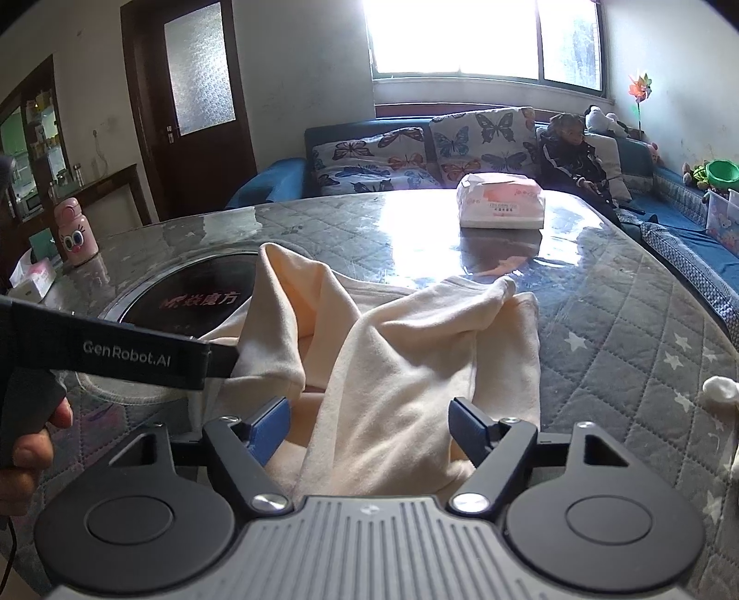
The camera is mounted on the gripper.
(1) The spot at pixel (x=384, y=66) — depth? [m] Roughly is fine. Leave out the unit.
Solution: 2.1
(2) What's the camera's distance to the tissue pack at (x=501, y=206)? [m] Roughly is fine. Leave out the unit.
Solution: 0.4
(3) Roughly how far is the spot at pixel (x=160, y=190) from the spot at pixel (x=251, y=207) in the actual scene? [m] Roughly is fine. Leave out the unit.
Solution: 2.1
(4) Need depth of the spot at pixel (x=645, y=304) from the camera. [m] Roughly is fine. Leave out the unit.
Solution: 0.3
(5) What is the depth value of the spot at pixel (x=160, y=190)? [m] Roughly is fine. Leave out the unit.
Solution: 2.1
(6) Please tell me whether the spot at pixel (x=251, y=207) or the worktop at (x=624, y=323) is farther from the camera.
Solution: spot at pixel (x=251, y=207)
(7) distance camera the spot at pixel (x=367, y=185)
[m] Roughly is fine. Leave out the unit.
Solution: 1.6
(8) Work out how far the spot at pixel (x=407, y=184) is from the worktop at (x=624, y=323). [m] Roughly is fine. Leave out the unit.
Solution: 1.5
